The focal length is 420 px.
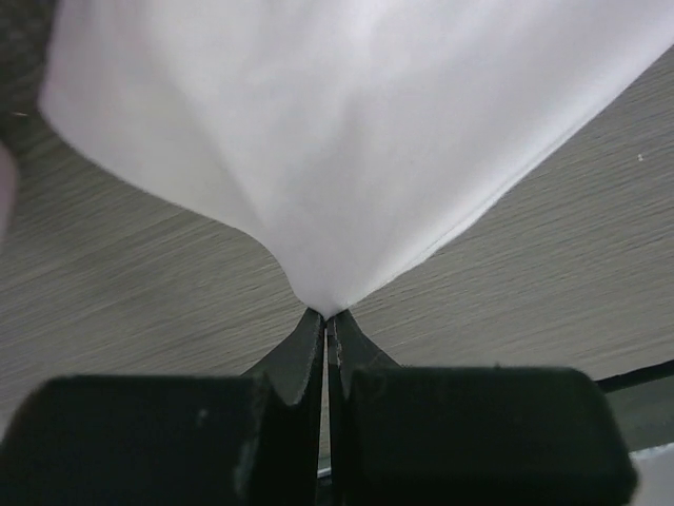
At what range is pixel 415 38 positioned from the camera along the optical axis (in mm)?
139

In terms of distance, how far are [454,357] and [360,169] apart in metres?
0.145

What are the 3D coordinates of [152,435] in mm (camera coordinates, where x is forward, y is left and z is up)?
(31, 14, -14)

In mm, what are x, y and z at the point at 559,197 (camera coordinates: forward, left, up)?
(185, -100, 26)

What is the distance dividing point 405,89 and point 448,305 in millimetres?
119

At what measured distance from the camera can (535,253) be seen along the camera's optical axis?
205 millimetres

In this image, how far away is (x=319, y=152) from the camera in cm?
16.1

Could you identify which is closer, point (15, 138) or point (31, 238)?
point (15, 138)

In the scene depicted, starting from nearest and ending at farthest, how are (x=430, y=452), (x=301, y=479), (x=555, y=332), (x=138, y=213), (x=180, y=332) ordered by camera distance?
(x=430, y=452) → (x=301, y=479) → (x=138, y=213) → (x=180, y=332) → (x=555, y=332)

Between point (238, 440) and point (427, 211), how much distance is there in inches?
6.20

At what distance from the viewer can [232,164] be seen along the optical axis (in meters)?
0.162

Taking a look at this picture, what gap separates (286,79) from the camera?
0.473ft

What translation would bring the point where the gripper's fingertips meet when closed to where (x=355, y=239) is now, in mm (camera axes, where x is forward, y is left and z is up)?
(34, -11, 25)

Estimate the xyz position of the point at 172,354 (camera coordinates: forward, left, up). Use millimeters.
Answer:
(230, 92, -55)

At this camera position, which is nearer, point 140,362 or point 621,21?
point 621,21

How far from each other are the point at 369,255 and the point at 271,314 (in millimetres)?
64

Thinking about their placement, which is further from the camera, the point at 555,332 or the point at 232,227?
the point at 555,332

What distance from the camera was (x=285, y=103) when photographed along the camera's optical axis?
5.88 inches

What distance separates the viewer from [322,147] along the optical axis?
0.160m

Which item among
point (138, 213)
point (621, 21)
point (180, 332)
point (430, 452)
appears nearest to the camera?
point (430, 452)

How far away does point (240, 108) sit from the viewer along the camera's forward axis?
0.149 meters

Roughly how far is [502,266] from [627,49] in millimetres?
103

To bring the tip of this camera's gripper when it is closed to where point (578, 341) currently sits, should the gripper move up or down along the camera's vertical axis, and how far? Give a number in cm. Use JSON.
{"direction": "down", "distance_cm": 3.5}

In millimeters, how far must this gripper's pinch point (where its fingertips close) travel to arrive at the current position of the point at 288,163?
59

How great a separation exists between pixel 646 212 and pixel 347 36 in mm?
163

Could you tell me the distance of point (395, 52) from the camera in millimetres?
141

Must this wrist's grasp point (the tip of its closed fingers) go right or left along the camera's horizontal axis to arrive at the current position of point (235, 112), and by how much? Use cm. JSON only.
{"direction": "left", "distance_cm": 3.4}
